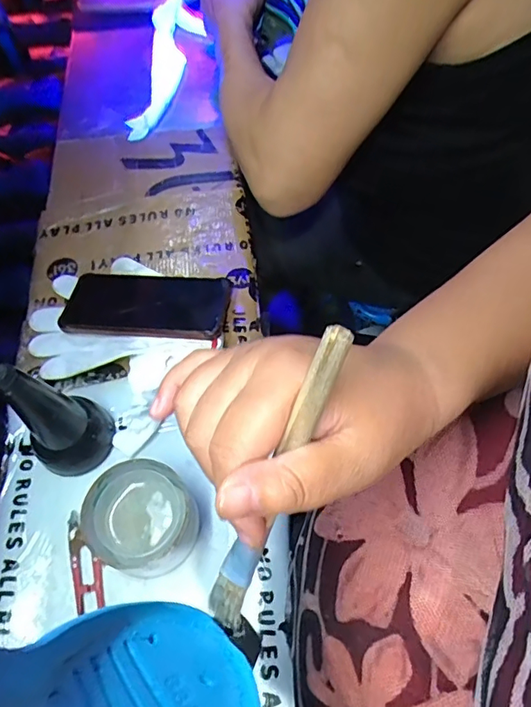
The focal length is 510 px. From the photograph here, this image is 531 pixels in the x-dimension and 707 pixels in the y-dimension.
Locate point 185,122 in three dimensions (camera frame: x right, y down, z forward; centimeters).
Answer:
(-11.2, -32.5, 71.1)

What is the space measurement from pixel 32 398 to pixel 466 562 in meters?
0.308

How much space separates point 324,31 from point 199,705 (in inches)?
19.25

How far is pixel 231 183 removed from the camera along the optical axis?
648mm

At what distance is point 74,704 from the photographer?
0.536 feet

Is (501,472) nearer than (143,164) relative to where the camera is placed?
Yes

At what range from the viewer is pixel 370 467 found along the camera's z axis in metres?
0.200

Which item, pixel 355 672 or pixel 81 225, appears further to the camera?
pixel 81 225

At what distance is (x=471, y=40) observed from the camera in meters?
0.494

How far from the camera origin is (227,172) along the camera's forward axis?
0.662m

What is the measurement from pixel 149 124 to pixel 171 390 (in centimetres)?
57.6

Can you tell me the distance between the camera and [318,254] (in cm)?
72.6

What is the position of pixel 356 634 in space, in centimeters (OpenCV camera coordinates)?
(4.6, 14.2, 25.5)

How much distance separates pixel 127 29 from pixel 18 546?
814 millimetres

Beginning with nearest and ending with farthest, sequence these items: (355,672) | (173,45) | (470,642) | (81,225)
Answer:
(470,642)
(355,672)
(81,225)
(173,45)

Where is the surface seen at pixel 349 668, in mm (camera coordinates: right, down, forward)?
(42, 158, 253)

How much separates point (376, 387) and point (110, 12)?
93.2cm

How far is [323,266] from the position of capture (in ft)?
2.415

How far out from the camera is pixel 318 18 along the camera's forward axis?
17.42 inches

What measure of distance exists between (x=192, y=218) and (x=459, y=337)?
1.413 ft

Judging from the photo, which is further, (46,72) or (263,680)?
(46,72)

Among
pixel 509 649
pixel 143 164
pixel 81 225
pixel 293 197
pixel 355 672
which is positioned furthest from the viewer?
pixel 143 164

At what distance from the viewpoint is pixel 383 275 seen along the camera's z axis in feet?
2.407
